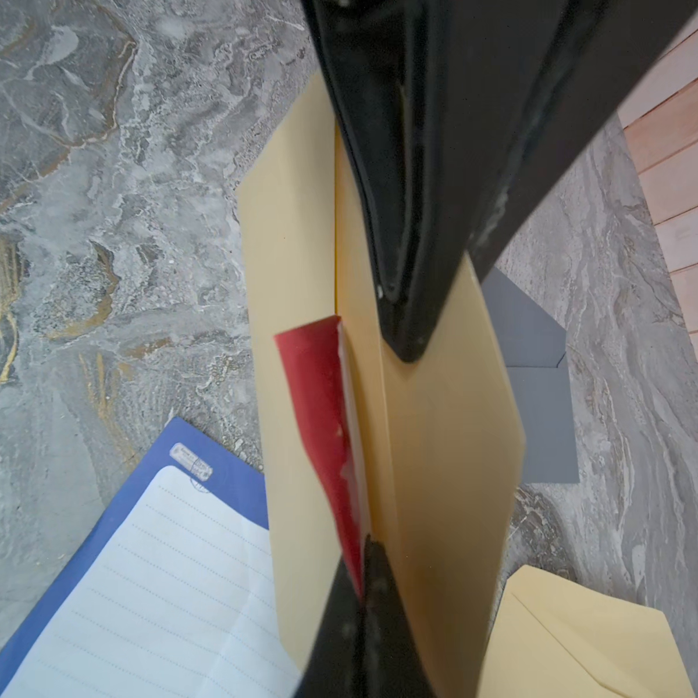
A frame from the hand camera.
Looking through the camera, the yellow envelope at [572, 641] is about 0.298 m away.
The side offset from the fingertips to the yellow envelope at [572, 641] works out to 0.157 m right.
